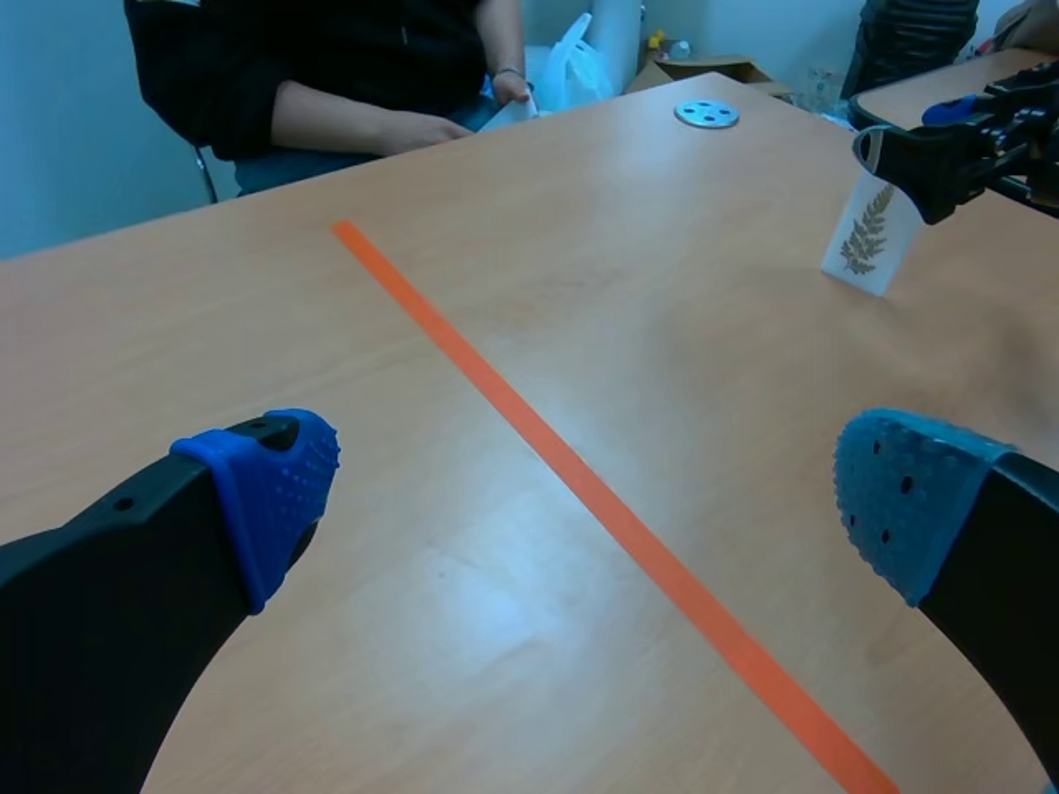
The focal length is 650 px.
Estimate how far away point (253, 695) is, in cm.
29.8
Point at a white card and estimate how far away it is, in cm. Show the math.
Location: (867, 230)
Endpoints: (839, 218), (907, 252)
Span in the image = √((907 − 839)² + (252 − 218)²) = 76 px
Real span ≈ 5.9 cm
Depth = focal length × real span ÷ span in the image = 650 × 5.9 ÷ 76 = 50.5 cm
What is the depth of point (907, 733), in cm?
29.8
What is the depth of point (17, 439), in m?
0.396
